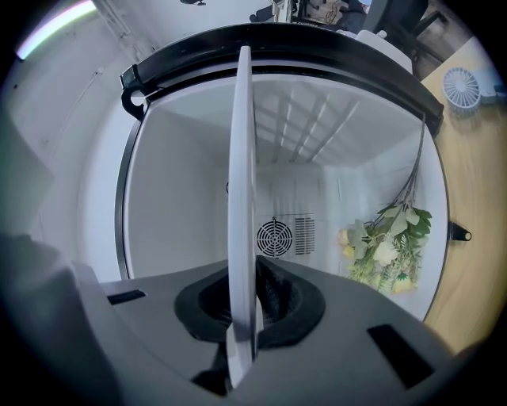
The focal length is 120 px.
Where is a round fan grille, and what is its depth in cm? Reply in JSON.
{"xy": [273, 235], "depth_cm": 26.8}
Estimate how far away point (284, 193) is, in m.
0.274
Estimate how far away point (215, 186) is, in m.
0.261
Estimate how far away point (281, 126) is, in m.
0.145
